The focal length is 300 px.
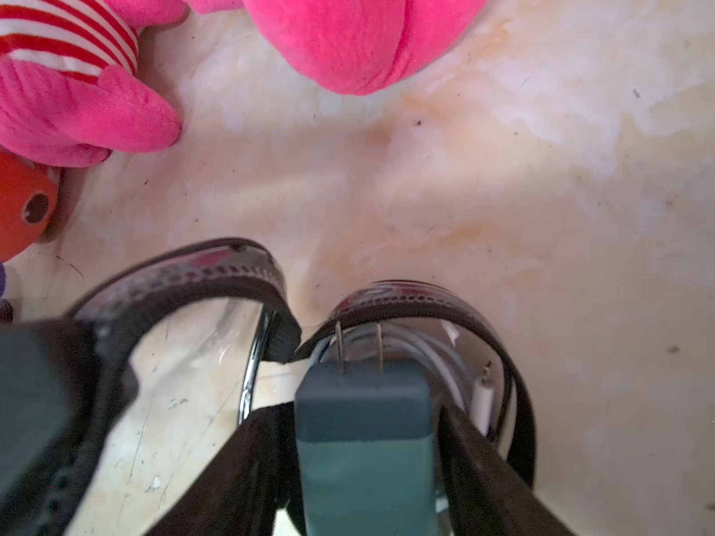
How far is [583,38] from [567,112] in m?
0.026

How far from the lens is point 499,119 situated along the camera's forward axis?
4.62 inches

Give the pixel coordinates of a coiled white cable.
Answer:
[430,353]

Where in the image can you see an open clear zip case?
(519, 398)

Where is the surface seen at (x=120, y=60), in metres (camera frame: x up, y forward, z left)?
(0.113, 0.170, 0.139)

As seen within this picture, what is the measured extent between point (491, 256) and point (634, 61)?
0.076 meters

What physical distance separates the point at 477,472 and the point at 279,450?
5.5 cm

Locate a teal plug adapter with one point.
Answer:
(365,445)

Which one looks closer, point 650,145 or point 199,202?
point 650,145

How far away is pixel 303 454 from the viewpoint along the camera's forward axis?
0.081 meters

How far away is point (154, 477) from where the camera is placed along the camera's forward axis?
0.174 m

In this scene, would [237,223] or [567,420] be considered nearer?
[567,420]

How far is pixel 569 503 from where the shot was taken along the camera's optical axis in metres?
0.100

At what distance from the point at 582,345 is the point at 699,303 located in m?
0.032

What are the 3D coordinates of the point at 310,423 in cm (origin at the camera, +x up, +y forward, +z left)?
(-3.9, 8.0, 1.3)

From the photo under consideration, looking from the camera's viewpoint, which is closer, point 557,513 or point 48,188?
point 557,513

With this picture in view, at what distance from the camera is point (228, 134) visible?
0.174 metres

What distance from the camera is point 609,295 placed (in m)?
0.101

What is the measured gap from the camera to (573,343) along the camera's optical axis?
0.104m

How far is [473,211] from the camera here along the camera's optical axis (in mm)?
119
